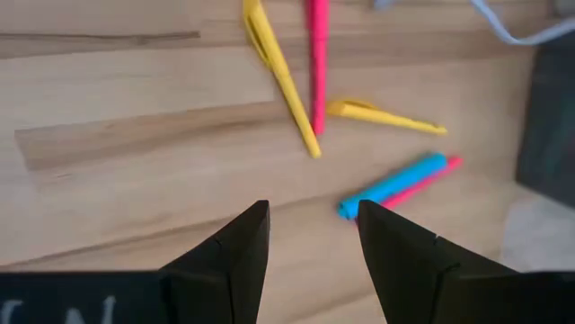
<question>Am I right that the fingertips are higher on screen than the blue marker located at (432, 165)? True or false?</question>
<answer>False</answer>
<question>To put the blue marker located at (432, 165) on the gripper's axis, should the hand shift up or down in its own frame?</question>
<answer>down</answer>
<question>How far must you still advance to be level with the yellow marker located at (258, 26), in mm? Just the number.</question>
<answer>132</answer>
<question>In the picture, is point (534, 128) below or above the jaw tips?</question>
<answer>Above</answer>
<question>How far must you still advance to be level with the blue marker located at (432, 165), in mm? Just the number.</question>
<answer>174</answer>
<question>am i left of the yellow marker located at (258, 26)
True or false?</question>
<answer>False</answer>
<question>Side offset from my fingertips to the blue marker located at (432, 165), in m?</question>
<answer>0.131 to the right</answer>
